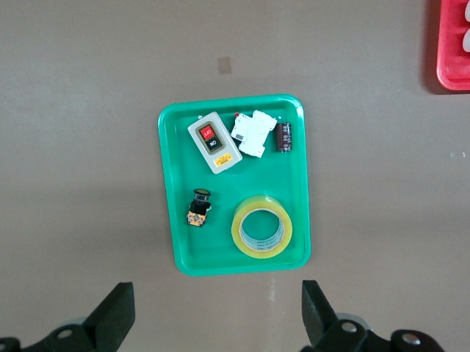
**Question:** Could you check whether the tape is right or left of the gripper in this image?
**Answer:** Right

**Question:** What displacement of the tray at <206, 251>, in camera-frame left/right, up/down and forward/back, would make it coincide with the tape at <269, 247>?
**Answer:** Right by 123 millimeters, up by 19 millimeters and back by 47 millimeters

